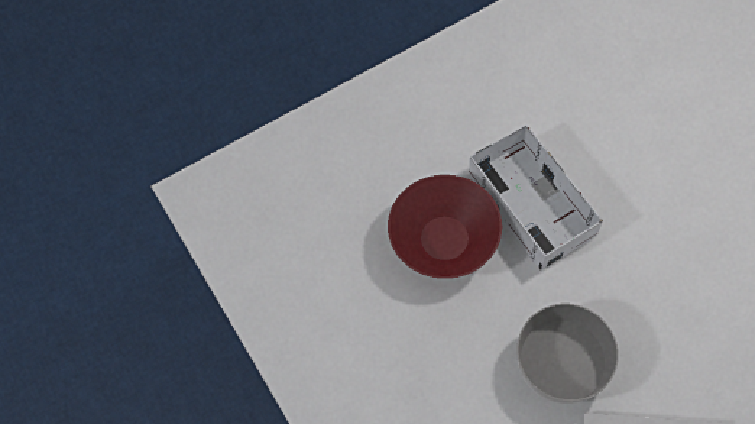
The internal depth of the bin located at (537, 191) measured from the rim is 48mm.
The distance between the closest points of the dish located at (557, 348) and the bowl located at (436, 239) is 90mm.
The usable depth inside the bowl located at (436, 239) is 41mm.
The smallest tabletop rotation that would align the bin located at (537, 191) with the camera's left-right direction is 59°.
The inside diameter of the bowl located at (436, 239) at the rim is 142mm.
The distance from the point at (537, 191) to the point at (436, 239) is 158mm.
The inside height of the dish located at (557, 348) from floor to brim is 43mm.
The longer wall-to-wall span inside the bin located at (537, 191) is 170mm.
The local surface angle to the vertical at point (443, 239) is 90°.
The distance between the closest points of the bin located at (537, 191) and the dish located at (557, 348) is 64mm.
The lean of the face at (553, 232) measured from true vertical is 90°.
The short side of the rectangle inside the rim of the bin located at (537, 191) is 89mm.
